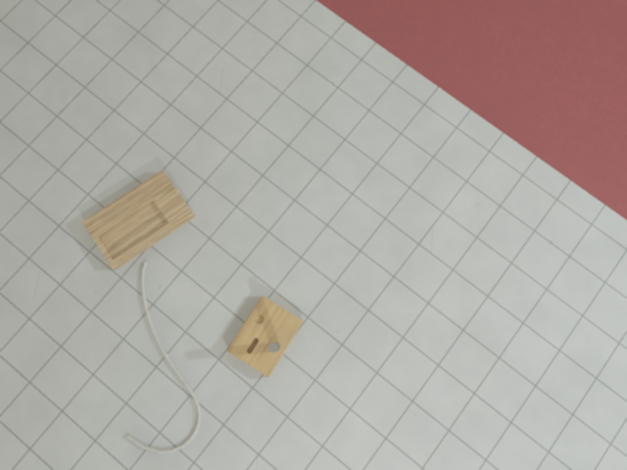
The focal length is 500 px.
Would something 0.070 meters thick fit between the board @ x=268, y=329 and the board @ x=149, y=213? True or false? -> true
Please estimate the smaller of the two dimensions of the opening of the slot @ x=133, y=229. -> about 0.032 meters
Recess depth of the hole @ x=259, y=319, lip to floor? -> about 0.004 meters
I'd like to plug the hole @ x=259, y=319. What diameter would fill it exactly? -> about 0.010 meters
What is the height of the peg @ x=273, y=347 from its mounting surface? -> about 0.043 meters
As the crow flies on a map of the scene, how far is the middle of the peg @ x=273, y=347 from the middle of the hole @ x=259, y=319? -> about 0.034 meters
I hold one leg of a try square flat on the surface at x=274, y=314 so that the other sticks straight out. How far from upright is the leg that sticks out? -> about 0°
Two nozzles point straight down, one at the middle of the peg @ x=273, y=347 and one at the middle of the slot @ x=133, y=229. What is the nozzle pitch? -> about 0.206 meters
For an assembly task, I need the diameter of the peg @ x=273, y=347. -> about 0.010 meters
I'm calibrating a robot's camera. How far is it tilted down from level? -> about 78°
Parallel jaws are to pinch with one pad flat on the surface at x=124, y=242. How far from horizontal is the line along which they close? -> about 90°
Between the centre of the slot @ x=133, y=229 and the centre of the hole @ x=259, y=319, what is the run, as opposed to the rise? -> about 0.174 meters
